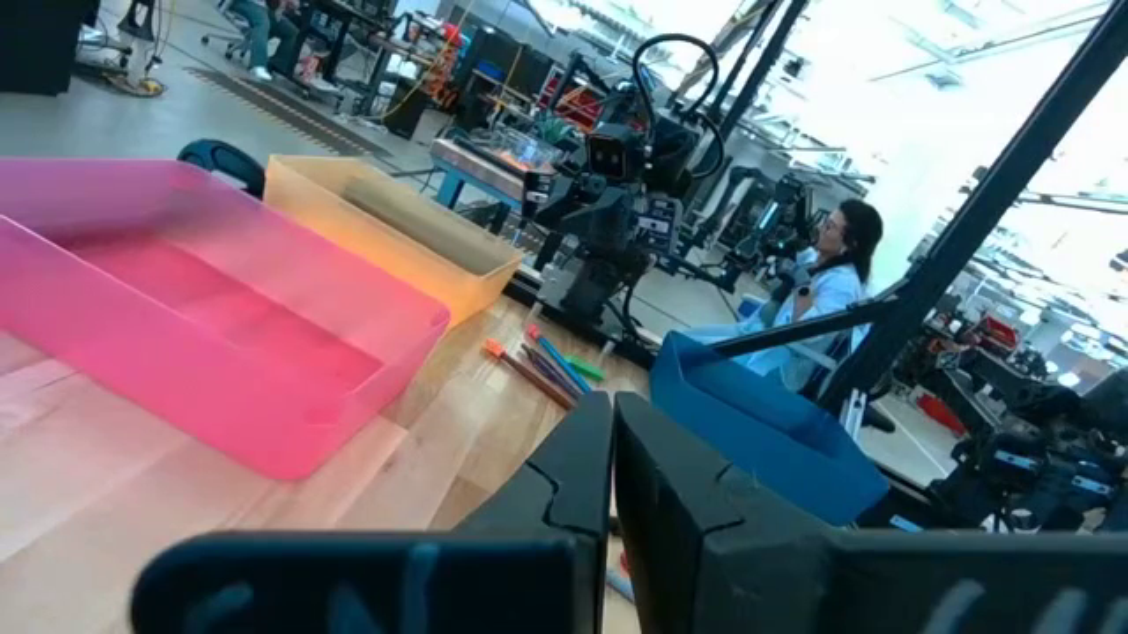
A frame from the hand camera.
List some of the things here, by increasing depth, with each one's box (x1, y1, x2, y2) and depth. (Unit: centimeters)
1. pink plastic bin: [0, 160, 449, 479]; 40.5 cm
2. blue plastic bin: [650, 333, 888, 527]; 57.6 cm
3. yellow plastic bin: [264, 155, 522, 326]; 74.6 cm

